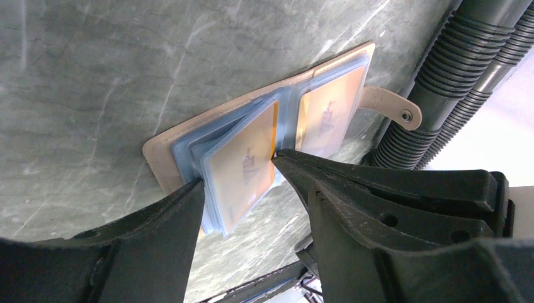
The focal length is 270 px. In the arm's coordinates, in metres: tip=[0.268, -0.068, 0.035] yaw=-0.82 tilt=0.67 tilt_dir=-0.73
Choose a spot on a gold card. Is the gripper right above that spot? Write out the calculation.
Gold card: pixel (242, 165)
Spot straight below the gripper: (238, 167)
Offset right in the image ~ 0.002 m
Offset up in the image ~ -0.002 m
Image right, in the arm's axes = (cos(yaw), sin(yaw)) = (cos(-0.82), sin(-0.82)) = (0.682, -0.731)
Image up, in the arm's axes = (-sin(yaw), cos(yaw)) = (0.731, 0.682)
Move = offset right * image right + offset up * image up = 0.002 * (0.682, -0.731) + (-0.002) * (0.731, 0.682) = (0.000, -0.003) m
Goal = tip + move = (0.268, -0.068) + (0.000, -0.003) = (0.268, -0.071) m
Length of the move = sqrt(0.000**2 + (-0.003)**2) = 0.003 m
Lined up (within 0.02 m)? 0.003 < 0.02, so yes
